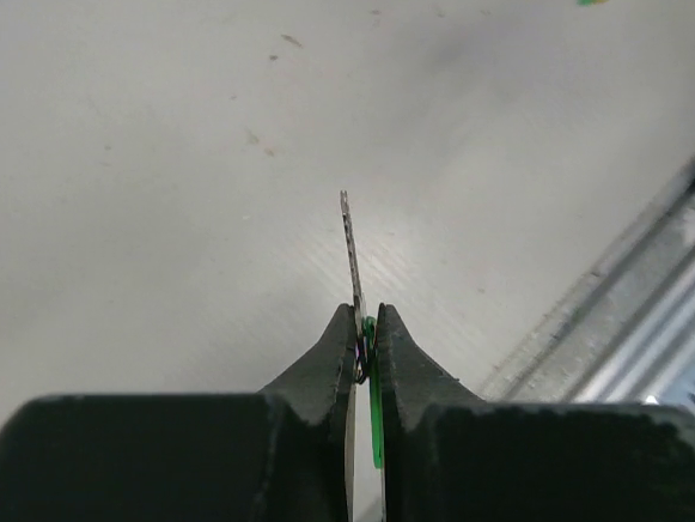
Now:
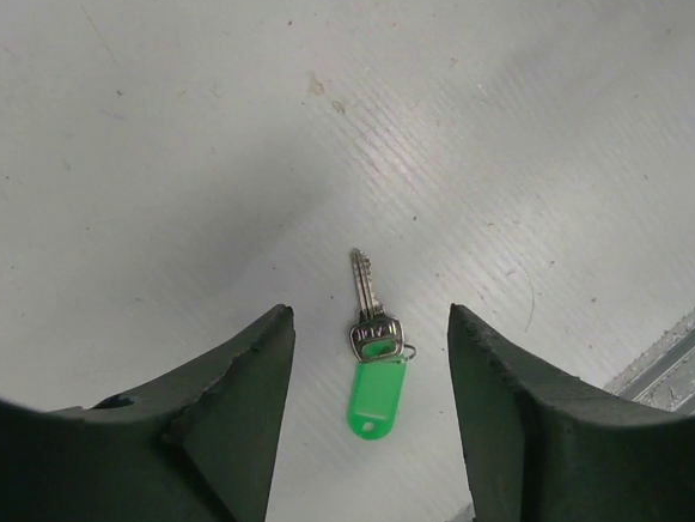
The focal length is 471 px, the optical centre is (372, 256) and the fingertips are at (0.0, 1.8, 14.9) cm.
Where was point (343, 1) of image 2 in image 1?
[271, 82]
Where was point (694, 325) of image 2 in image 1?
[569, 310]
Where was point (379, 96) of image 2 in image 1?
[299, 143]
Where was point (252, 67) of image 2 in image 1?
[206, 127]
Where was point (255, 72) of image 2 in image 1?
[208, 131]
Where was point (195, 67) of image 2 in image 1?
[164, 129]
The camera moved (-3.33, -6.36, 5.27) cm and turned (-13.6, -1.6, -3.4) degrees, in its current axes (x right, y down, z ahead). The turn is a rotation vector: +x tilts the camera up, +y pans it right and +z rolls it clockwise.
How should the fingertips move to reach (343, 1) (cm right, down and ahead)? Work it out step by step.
Match in image 1: (271, 82)
Lens distortion: small
With the camera's turn undone = (271, 82) rotated by (13.6, 1.6, 3.4) degrees = (288, -65)
Shift in y = -65 − 1 = -66 px
Pixels from centre = -65 − 256 = -321 px
Depth = (focal length × move down − pixels from centre × move ahead) ÷ shift = (471 × (-6.36) − (-321) × 5.27) ÷ (-66) = (-2995.56 − (-1691.67)) ÷ (-66) = -1303.89 ÷ (-66) = 19.8 cm
Right of the camera = (x − centre x) × depth ÷ focal length = (343 − 372) × 19.8 ÷ 471 = -1.2 cm
Down from the camera = (y − centre y) × depth ÷ focal length = (1 − 256) × 19.8 ÷ 471 = -10.7 cm
Offset = (right, down, depth) − fingertips = (-1.2, -10.7, 19.8) − (0.0, 1.8, 14.9) = (-1.2, -12.5, 4.9) cm
Would closing now pinch that exact spot? no
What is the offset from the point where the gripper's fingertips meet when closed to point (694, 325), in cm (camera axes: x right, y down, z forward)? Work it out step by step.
Match in image 1: (569, 310)
Lens distortion: small
With the camera's turn undone = (569, 310) rotated by (13.6, 1.6, 3.4) degrees = (584, 210)
Shift in y = 210 − 325 = -115 px
Pixels from centre = 210 − 256 = -46 px
Depth = (focal length × move down − pixels from centre × move ahead) ÷ shift = (471 × (-6.36) − (-46) × 5.27) ÷ (-115) = (-2995.56 − (-242.42)) ÷ (-115) = -2753.14 ÷ (-115) = 23.9 cm
Right of the camera ≈ 16.6 cm
Down from the camera ≈ 3.6 cm
Offset = (right, down, depth) − fingertips = (16.6, 3.6, 23.9) − (0.0, 1.8, 14.9) = (16.6, 1.8, 9.0) cm
Would closing now pinch that exact spot? no
